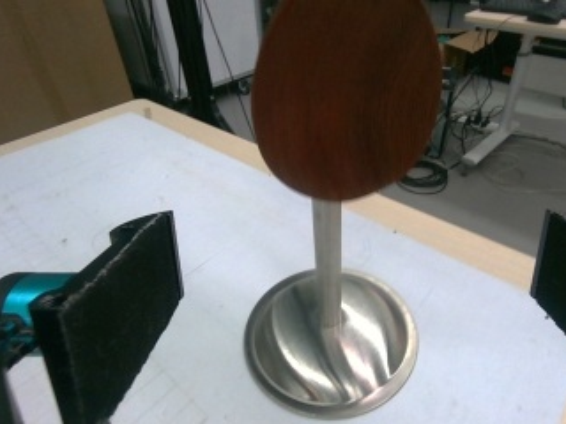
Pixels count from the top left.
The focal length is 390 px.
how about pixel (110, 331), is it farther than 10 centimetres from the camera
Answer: no
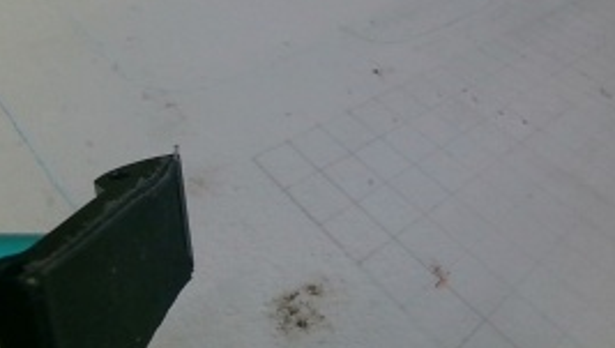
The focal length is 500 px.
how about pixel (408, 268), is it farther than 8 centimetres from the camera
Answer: yes
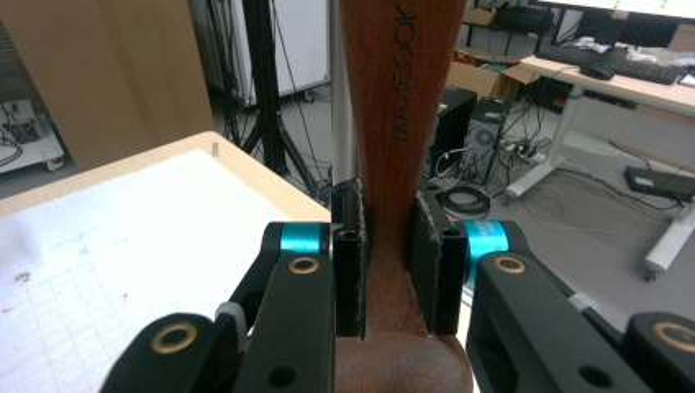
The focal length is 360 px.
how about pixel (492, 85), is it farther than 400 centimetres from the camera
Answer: no
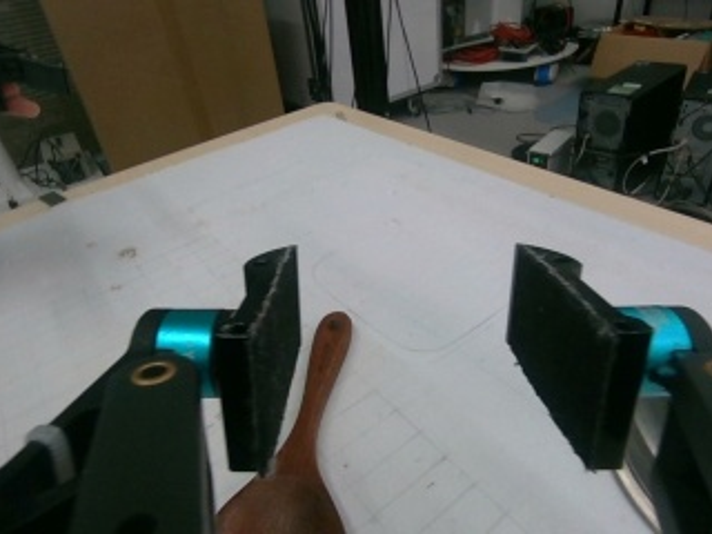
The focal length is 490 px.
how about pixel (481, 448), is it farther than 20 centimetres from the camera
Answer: yes
